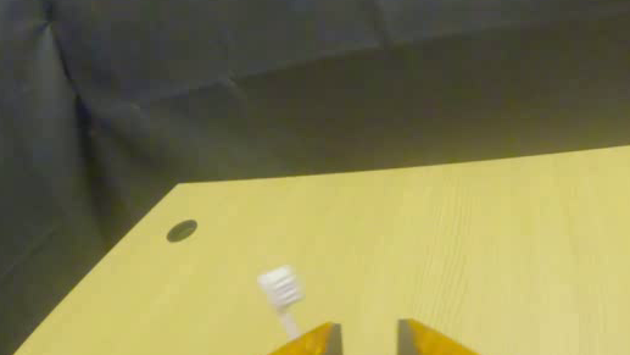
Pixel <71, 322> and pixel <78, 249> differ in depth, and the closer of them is pixel <71, 322>.
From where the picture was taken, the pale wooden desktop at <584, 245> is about 0.304 meters away.
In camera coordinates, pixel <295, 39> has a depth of 0.529 meters.
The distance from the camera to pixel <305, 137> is 0.630 meters.
